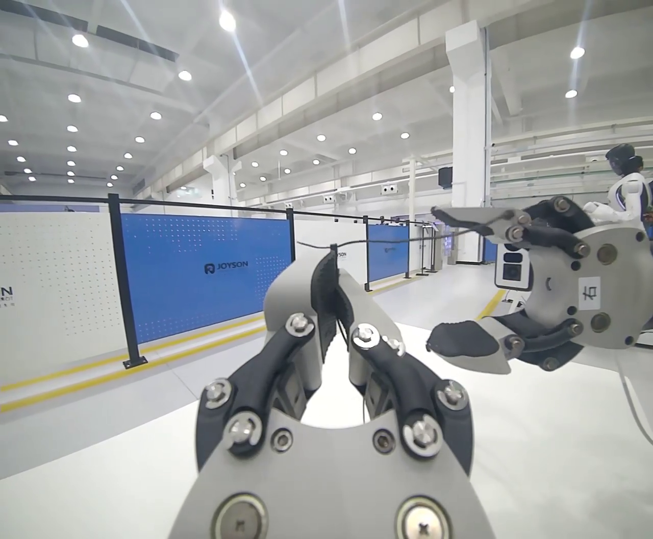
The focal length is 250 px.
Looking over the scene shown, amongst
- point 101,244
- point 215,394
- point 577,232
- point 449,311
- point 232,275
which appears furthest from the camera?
point 449,311

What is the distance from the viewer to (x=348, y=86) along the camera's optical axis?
4373mm

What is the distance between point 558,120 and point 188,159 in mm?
8315

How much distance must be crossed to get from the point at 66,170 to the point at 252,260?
6927 mm

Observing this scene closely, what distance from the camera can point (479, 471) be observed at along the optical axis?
0.26 m

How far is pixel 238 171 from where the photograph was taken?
6.55 metres

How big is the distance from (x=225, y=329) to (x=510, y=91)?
5963mm

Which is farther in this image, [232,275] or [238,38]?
[238,38]

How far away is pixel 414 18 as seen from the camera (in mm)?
3587

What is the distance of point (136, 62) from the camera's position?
134.85 inches

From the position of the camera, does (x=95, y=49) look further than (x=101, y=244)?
Yes

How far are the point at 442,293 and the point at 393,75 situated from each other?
404.8cm

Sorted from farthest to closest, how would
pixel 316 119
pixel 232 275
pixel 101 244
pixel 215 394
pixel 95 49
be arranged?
1. pixel 316 119
2. pixel 95 49
3. pixel 232 275
4. pixel 101 244
5. pixel 215 394

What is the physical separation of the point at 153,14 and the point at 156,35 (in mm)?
329

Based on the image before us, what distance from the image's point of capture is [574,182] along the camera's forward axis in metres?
4.59

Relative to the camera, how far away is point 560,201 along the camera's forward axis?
12.8cm

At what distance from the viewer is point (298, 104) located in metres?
4.71

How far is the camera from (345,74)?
421.2cm

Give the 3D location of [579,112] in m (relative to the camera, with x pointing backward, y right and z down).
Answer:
(-4.014, 4.574, -2.919)

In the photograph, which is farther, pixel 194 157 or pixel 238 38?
pixel 194 157

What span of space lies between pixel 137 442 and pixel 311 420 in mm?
238

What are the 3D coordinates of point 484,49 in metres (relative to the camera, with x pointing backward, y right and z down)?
(-3.378, 2.276, -3.314)

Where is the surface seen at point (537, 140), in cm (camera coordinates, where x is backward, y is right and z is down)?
(-450.1, 400.5, -253.5)
